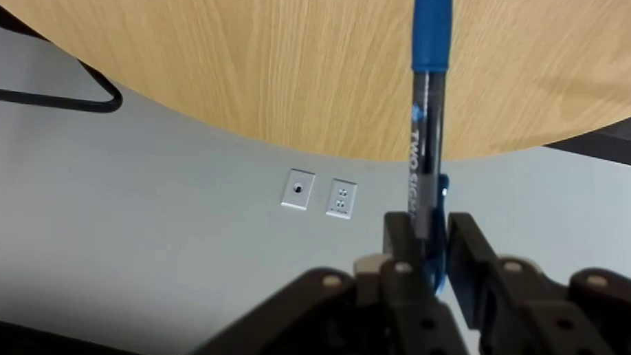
What's the depth of the point at (130, 338) in this frame, in metres? Round it. Tell me briefly. The depth is 1.3 m.
How far would I have to move to get from the point at (433, 162) to the point at (293, 228) in a straight line, in metres? Round it. Tell me briefly. My estimate is 1.4 m.
If I drew a straight line from the point at (237, 329) to the point at (130, 338), how long would it be, in metres? Round it. Tell me briefly. Around 1.4 m.
What distance is the point at (293, 228) from the camera at, in metres? Round it. Tell me briefly. Somewhere near 1.5 m.
In the actual world, the point at (47, 289) is how far from the point at (563, 349), in metres? Round it. Tell me briefly. Close to 1.5 m.
how far away is the point at (237, 329) from the camera in this shot
In metres, please. Round it. Tell me briefly. Around 0.1 m.
What's nearer the camera in this picture, the point at (433, 162) or the point at (563, 349)? Tell me briefly. The point at (563, 349) is closer.
Compute the depth of the point at (150, 175) in camera coordinates. In metres, please. Round it. Tell me briefly. 1.5 m from the camera.
